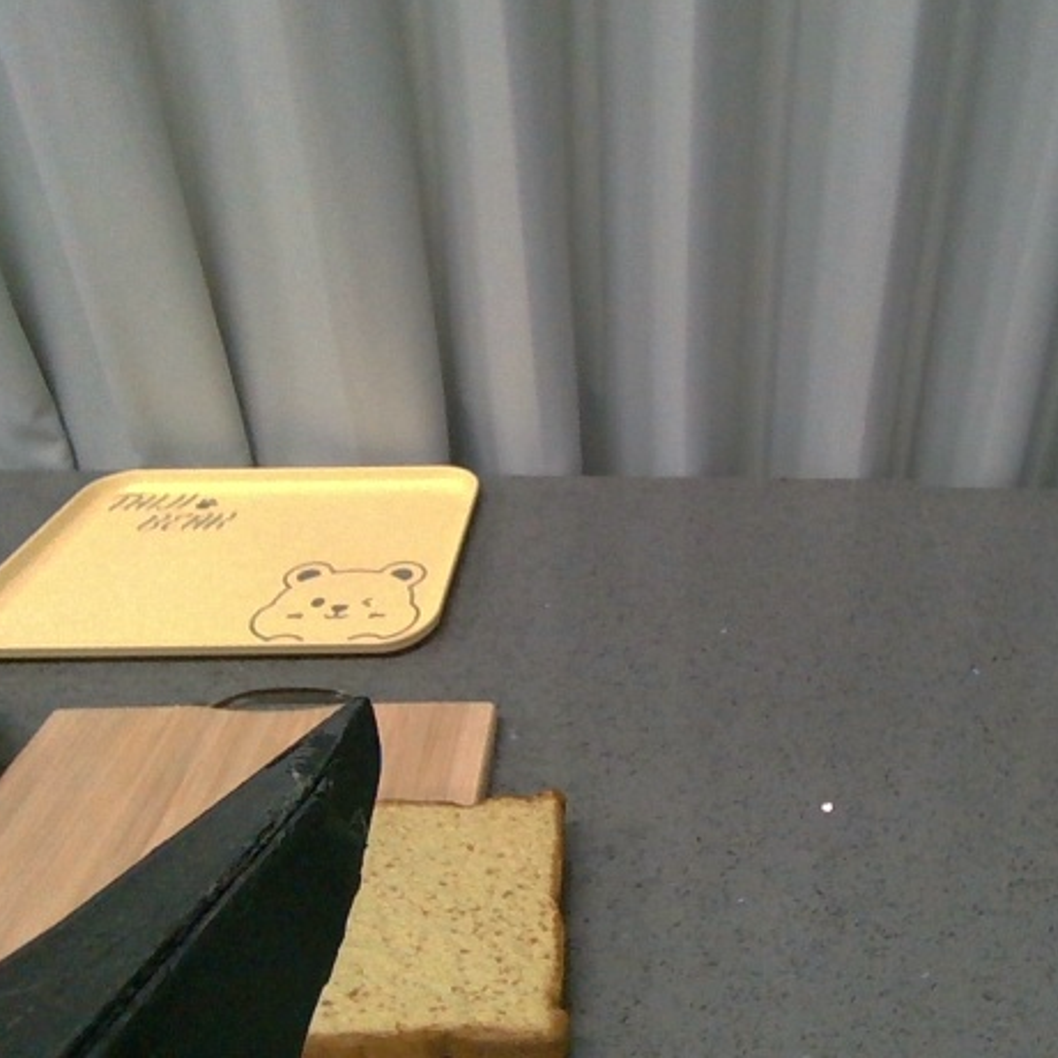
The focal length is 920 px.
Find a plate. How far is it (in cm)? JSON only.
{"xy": [194, 562], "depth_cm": 63.8}
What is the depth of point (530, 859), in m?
0.388
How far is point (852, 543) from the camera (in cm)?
66.4
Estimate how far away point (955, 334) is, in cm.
72.8
